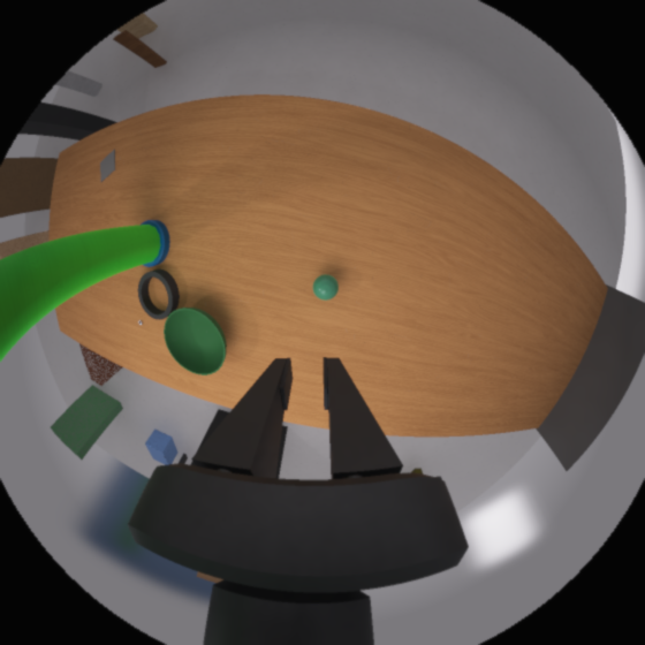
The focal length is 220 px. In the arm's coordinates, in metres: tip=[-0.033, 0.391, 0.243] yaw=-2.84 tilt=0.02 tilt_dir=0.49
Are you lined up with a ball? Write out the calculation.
Ball: at (325, 287)
Where the gripper would land: (318, 288)
Gap right in the image ~ 0.011 m
Gap up in the image ~ 0.002 m
Image right, in the arm's axes = (cos(yaw), sin(yaw)) = (cos(-2.84), sin(-2.84)) = (-0.955, -0.297)
Image up, in the arm's axes = (-sin(yaw), cos(yaw)) = (0.297, -0.955)
Move = gap right * image right + gap up * image up = 0.011 * (-0.955, -0.297) + 0.002 * (0.297, -0.955) = (-0.010, -0.005) m
New position = tip + move = (-0.033, 0.391) + (-0.010, -0.005) = (-0.043, 0.386) m
Distance to move = sqrt((-0.010)**2 + (-0.005)**2) = 0.011 m
Lined up (within 0.02 m)? 0.011 < 0.02, so yes
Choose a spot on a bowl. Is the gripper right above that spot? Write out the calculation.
Bowl: at (195, 340)
Where the gripper would land: (318, 288)
Gap right in the image ~ -0.251 m
Gap up in the image ~ -0.103 m
Image right, in the arm's axes = (cos(yaw), sin(yaw)) = (cos(-2.84), sin(-2.84)) = (-0.955, -0.297)
Image up, in the arm's axes = (-sin(yaw), cos(yaw)) = (0.297, -0.955)
Move = gap right * image right + gap up * image up = -0.251 * (-0.955, -0.297) + (-0.103) * (0.297, -0.955) = (0.209, 0.173) m
New position = tip + move = (-0.033, 0.391) + (0.209, 0.173) = (0.176, 0.564) m
Distance to move = sqrt(0.209**2 + 0.173**2) = 0.271 m
Lined up (within 0.02 m)? 0.271 >= 0.02, so no
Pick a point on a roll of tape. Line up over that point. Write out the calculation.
Roll of tape: at (146, 298)
Where the gripper would land: (318, 288)
Gap right in the image ~ -0.353 m
Gap up in the image ~ -0.008 m
Image right, in the arm's axes = (cos(yaw), sin(yaw)) = (cos(-2.84), sin(-2.84)) = (-0.955, -0.297)
Image up, in the arm's axes = (-sin(yaw), cos(yaw)) = (0.297, -0.955)
Move = gap right * image right + gap up * image up = -0.353 * (-0.955, -0.297) + (-0.008) * (0.297, -0.955) = (0.335, 0.112) m
New position = tip + move = (-0.033, 0.391) + (0.335, 0.112) = (0.302, 0.503) m
Distance to move = sqrt(0.335**2 + 0.112**2) = 0.353 m
Lined up already (within 0.02 m)? 0.353 >= 0.02, so no
